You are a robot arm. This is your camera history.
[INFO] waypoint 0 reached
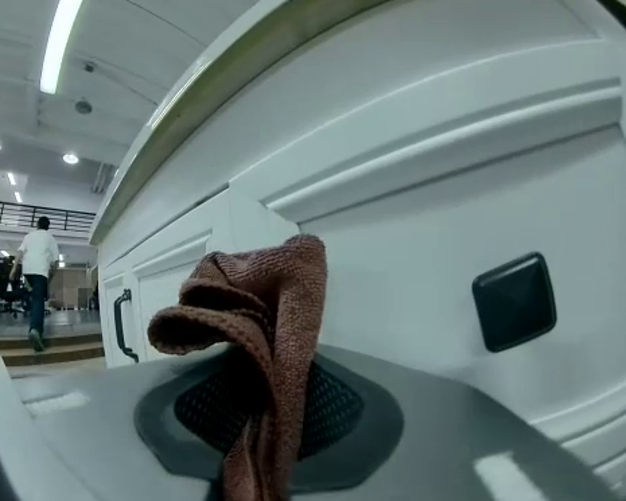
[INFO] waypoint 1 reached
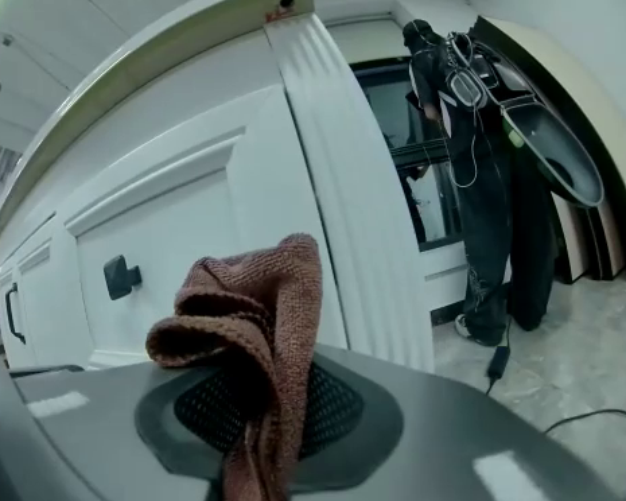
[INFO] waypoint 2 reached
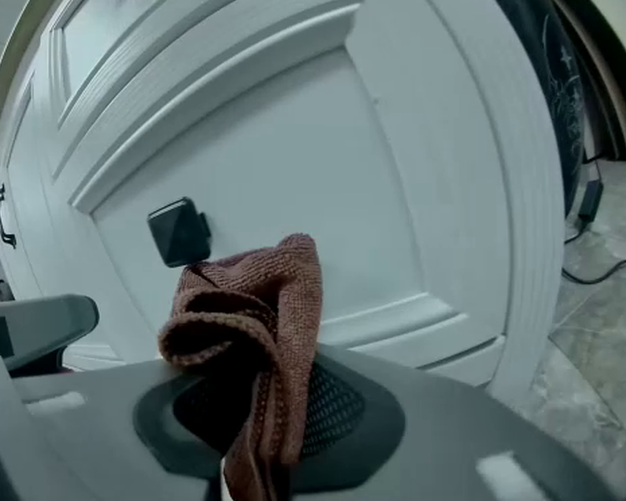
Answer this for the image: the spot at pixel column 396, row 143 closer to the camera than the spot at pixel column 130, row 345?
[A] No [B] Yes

B

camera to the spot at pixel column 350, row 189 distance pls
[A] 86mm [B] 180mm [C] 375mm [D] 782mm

A

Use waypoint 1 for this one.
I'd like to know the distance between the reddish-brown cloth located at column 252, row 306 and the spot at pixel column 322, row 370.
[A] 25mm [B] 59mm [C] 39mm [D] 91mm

C

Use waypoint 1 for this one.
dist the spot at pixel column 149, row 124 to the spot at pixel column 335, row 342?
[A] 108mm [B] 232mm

B

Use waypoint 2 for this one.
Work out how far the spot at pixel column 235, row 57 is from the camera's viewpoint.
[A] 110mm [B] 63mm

B

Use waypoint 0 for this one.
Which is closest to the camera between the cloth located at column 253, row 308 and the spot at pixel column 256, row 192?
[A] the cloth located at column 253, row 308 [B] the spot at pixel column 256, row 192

A

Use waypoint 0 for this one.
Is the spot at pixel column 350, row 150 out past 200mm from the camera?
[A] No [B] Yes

A

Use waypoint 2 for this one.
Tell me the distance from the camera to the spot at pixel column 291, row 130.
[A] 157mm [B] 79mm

B

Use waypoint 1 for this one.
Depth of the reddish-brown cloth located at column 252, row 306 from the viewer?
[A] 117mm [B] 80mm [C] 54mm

B

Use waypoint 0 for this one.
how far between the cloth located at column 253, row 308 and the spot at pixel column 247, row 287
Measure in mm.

10mm

